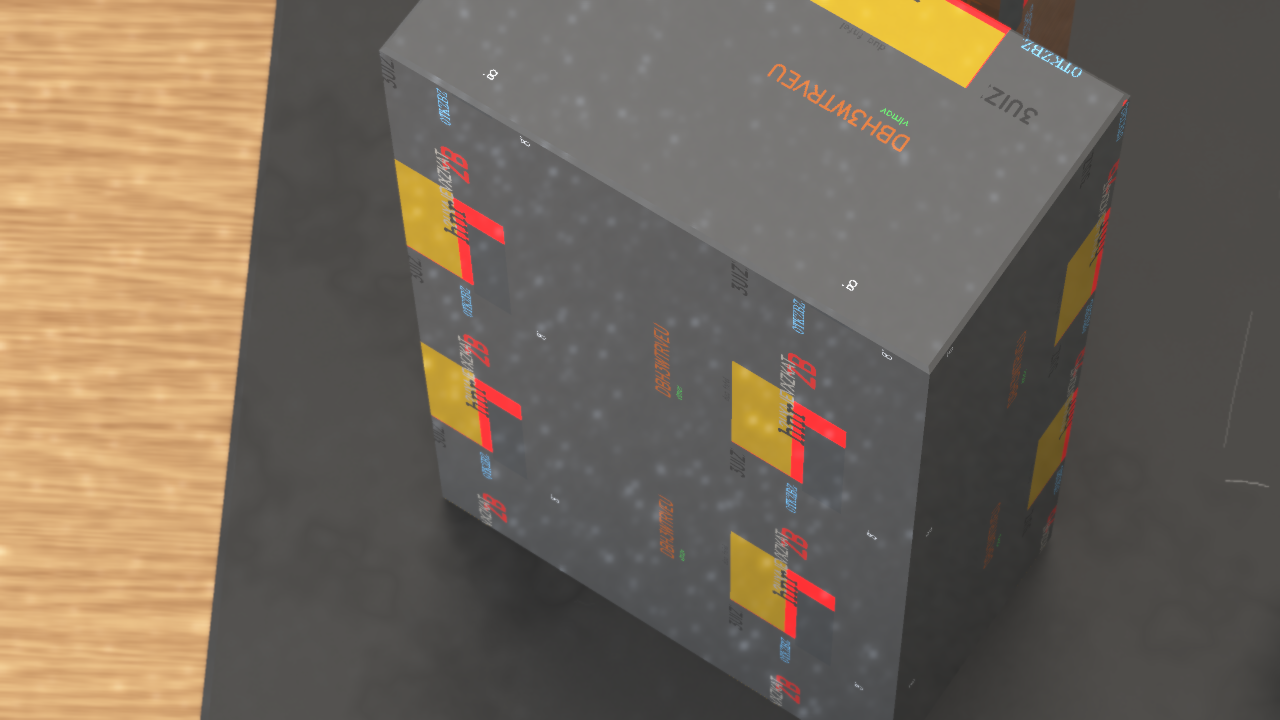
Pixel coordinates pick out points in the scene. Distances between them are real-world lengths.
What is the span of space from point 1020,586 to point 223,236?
1009 mm

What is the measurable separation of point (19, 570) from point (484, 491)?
37.03 inches

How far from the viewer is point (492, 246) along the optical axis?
0.69 metres

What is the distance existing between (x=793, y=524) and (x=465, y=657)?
108 mm

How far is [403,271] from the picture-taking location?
2.731ft

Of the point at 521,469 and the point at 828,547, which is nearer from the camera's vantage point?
the point at 828,547

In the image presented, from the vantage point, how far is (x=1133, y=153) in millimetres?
842

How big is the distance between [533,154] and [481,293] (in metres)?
0.07

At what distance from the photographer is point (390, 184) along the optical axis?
841mm

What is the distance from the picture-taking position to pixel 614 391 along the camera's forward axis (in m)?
0.71

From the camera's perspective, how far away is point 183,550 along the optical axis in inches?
67.11

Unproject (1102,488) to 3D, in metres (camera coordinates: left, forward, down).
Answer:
(-0.091, 0.808, 0.025)

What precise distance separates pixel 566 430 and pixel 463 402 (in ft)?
0.09

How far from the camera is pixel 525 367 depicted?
2.384ft

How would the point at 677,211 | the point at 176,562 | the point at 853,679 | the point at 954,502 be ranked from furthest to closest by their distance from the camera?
1. the point at 176,562
2. the point at 853,679
3. the point at 954,502
4. the point at 677,211

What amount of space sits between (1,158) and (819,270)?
1.20 meters

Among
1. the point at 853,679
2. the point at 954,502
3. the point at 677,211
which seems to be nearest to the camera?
the point at 677,211

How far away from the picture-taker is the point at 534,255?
68.4 centimetres

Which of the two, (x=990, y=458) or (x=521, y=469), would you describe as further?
(x=521, y=469)

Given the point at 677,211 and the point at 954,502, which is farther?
the point at 954,502

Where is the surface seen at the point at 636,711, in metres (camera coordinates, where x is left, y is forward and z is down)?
(0.001, 0.789, 0.068)

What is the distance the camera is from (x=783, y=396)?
66.8cm

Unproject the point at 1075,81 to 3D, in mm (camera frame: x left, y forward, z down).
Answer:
(-69, 649, -44)
